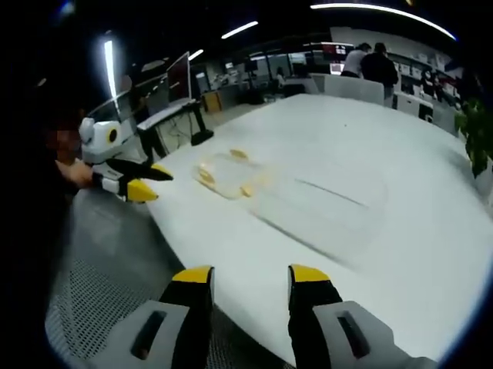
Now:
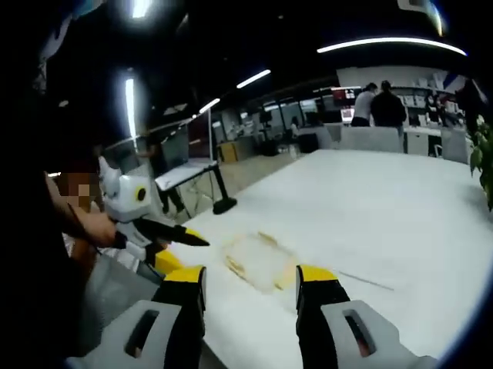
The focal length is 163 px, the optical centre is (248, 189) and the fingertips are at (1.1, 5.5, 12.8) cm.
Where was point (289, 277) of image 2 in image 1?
[257, 184]
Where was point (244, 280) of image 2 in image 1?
[212, 190]
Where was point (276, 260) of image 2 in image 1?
[247, 172]
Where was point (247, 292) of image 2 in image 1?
[215, 200]
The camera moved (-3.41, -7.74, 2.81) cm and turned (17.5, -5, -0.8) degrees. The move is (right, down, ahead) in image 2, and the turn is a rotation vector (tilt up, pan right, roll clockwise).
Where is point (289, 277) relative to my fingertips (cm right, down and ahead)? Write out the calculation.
In image 1: (257, 184)
Lens distortion: too large to triangulate
Depth by eye ≈ 26.5 cm
Right of the camera ≈ 7.6 cm
Down from the camera ≈ 16.4 cm
Offset = (right, down, depth) - fingertips = (7.6, 16.4, 26.5) - (1.1, 5.5, 12.8) = (6.5, 10.9, 13.7) cm
Between the fingers? no
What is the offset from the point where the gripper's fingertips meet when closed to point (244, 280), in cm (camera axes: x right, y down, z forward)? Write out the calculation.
In image 1: (212, 190)
Lens distortion: too large to triangulate
Depth by eye ≈ 28.3 cm
Right of the camera ≈ -0.8 cm
Down from the camera ≈ 17.8 cm
Offset = (right, down, depth) - fingertips = (-0.8, 17.8, 28.3) - (1.1, 5.5, 12.8) = (-1.9, 12.3, 15.5) cm
Between the fingers? no
